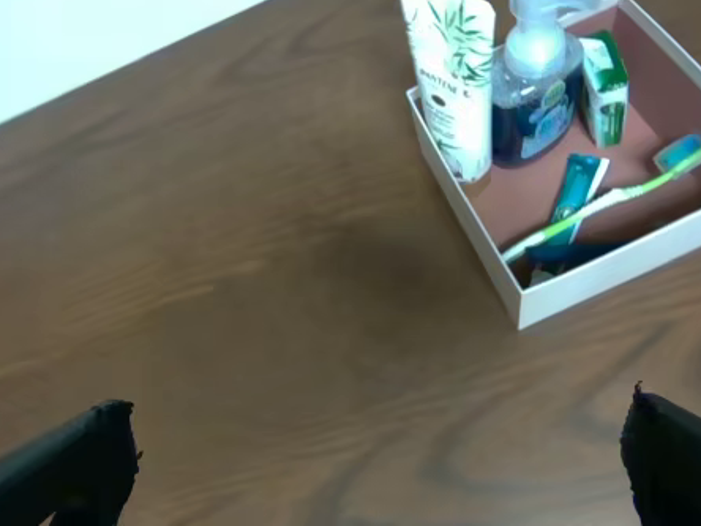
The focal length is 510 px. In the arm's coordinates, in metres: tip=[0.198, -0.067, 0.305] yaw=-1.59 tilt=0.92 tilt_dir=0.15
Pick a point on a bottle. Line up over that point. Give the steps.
Bottle: at (539, 59)
Spot straight below the gripper: (458, 469)
Error right in the image ≈ 0.079 m
Error up in the image ≈ 0.258 m
Image right, in the arm's axes = (cos(yaw), sin(yaw)) = (cos(-1.59), sin(-1.59)) = (-0.019, -1.000)
Image up, in the arm's axes = (-sin(yaw), cos(yaw)) = (1.000, -0.019)
Move = error right · image right + error up · image up = 0.079 · (-0.019, -1.000) + 0.258 · (1.000, -0.019) = (0.256, -0.084) m
Goal = tip + move = (0.198, -0.067) + (0.256, -0.084) = (0.454, -0.151) m
Distance to move = √(0.256² + (-0.084)²) = 0.269 m
Already lined up (within 0.02 m)? 0.269 ≥ 0.02, so no
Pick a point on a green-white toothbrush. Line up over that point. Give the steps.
Green-white toothbrush: at (678, 160)
Spot straight below the gripper: (458, 469)
Error right in the image ≈ 0.181 m
Error up in the image ≈ 0.214 m
Image right, in the arm's axes = (cos(yaw), sin(yaw)) = (cos(-1.59), sin(-1.59)) = (-0.019, -1.000)
Image up, in the arm's axes = (-sin(yaw), cos(yaw)) = (1.000, -0.019)
Move = error right · image right + error up · image up = 0.181 · (-0.019, -1.000) + 0.214 · (1.000, -0.019) = (0.211, -0.185) m
Goal = tip + move = (0.198, -0.067) + (0.211, -0.185) = (0.409, -0.252) m
Distance to move = √(0.211² + (-0.185)²) = 0.281 m
Already lined up (within 0.02 m)? 0.281 ≥ 0.02, so no
